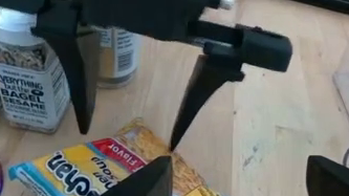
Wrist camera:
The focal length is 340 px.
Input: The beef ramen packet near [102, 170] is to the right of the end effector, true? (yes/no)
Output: no
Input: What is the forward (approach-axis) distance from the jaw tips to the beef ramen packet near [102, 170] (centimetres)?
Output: 11
